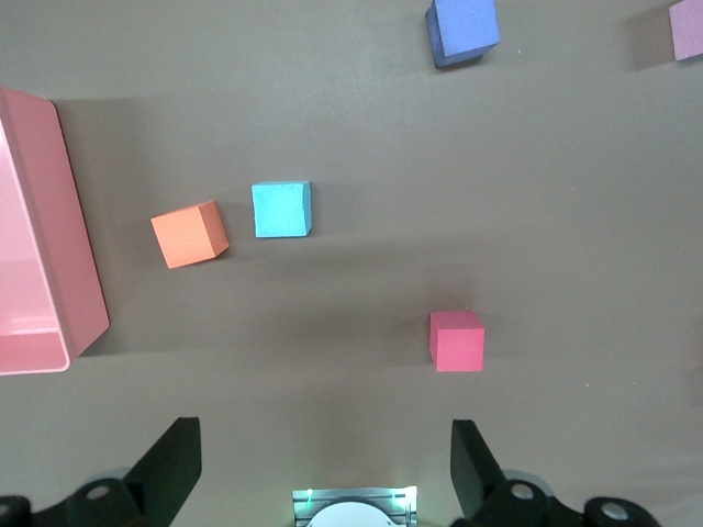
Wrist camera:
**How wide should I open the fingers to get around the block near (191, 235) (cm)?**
7.9 centimetres.

